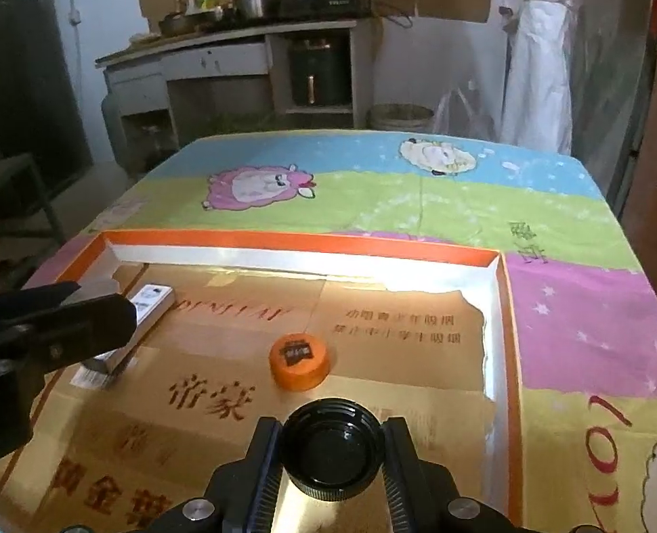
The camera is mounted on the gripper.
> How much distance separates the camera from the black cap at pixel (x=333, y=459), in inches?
The camera is 4.1 in from the black cap at pixel (x=333, y=459).
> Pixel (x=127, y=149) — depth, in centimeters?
Looks like 192.8 cm.
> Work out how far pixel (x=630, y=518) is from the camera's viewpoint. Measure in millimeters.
129 mm or so.
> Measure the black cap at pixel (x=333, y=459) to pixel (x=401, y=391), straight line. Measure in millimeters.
Just about 99 mm.
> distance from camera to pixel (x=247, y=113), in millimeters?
Around 1879 mm.
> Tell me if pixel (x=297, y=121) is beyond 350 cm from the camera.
no
